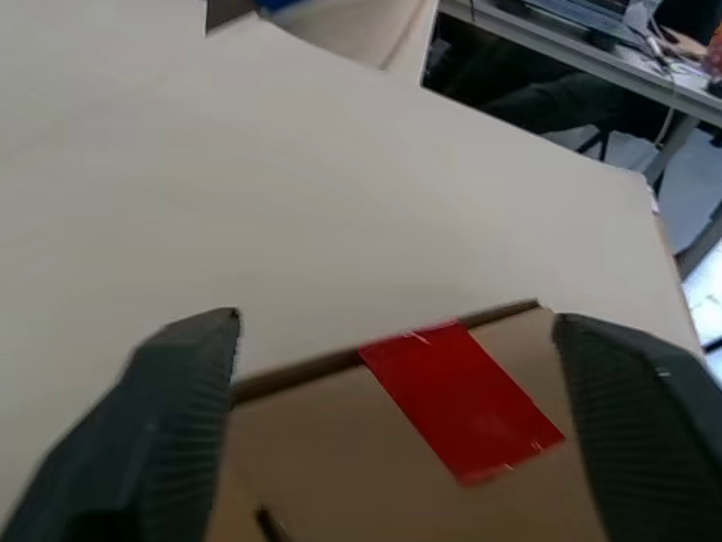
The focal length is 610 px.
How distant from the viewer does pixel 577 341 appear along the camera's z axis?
95 millimetres

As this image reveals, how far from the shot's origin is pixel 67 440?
6.7cm

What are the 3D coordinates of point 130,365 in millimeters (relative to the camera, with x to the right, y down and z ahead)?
(-30, 12, 78)

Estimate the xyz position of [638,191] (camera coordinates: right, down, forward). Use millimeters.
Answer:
(221, -63, 482)

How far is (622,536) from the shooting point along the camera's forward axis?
0.077m

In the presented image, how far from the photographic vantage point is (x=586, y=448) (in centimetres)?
8.9

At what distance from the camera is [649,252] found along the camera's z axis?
0.404m

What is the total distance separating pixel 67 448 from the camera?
2.62 inches

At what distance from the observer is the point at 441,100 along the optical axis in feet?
1.782

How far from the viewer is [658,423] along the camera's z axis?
0.069m

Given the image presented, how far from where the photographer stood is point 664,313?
34.9 centimetres

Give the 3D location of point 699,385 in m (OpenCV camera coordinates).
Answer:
(0.039, 0.013, 0.070)
